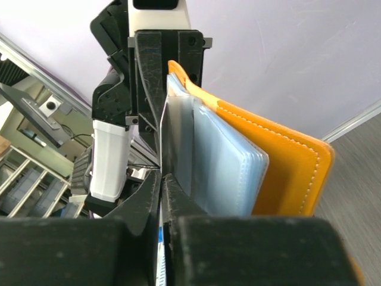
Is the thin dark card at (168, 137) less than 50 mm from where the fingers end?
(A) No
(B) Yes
(B)
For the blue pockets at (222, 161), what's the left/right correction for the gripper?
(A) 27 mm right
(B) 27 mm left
(A)
